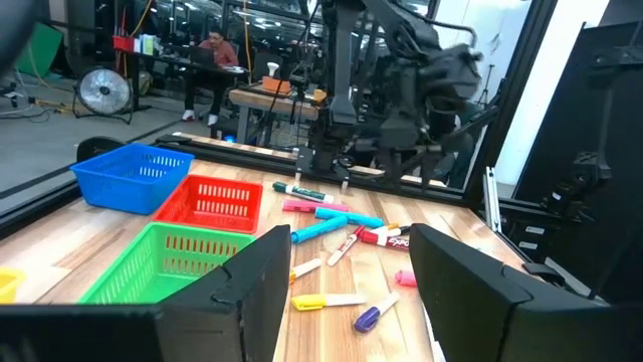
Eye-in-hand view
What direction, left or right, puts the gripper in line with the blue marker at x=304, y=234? Left
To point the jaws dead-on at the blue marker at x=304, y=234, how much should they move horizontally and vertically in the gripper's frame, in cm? 3.9 cm left, 17.6 cm down
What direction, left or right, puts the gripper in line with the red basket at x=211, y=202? Left
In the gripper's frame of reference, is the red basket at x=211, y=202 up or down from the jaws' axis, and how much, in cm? 14.2 cm down
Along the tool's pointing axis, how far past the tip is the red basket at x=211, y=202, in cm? 36.4 cm
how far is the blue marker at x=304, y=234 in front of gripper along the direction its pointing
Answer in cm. 32.5 cm
